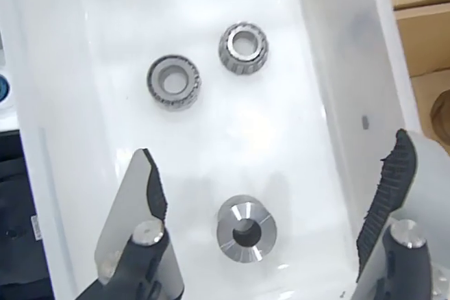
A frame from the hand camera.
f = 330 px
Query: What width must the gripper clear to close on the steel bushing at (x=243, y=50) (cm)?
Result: around 3.7 cm
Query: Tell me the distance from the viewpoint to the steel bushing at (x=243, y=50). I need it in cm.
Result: around 25.3 cm
